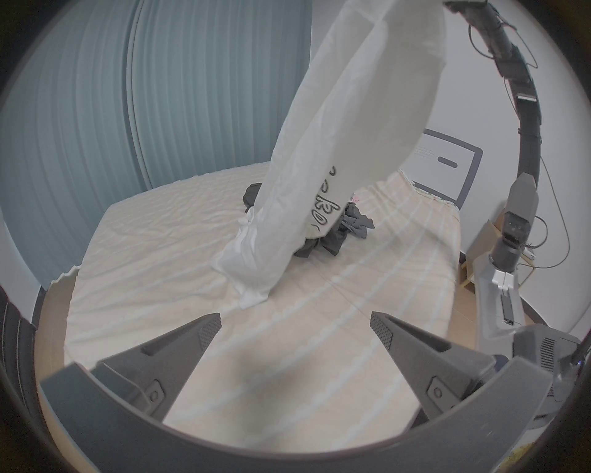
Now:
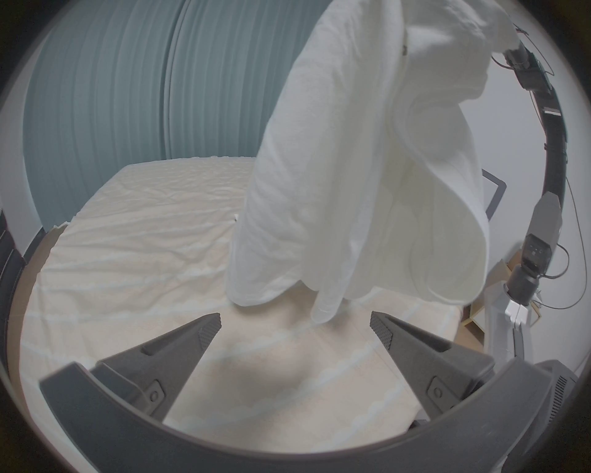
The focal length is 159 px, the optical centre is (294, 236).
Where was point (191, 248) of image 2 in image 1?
[213, 286]
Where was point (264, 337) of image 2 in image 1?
[302, 347]
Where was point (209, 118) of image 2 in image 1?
[180, 137]
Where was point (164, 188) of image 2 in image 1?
[159, 226]
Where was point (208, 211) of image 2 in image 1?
[212, 243]
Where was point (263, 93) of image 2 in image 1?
[229, 101]
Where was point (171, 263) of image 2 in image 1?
[200, 305]
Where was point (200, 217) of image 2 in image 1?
[207, 251]
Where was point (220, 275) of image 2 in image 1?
[249, 305]
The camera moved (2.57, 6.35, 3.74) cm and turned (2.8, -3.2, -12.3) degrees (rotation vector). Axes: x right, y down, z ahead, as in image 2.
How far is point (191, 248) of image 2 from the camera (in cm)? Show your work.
Same point in image 1: (213, 286)
Lens distortion: too large to triangulate
Depth ≈ 29.2 cm
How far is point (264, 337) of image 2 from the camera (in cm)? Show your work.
Same point in image 1: (302, 347)
Lens distortion: too large to triangulate
Depth ≈ 19.3 cm
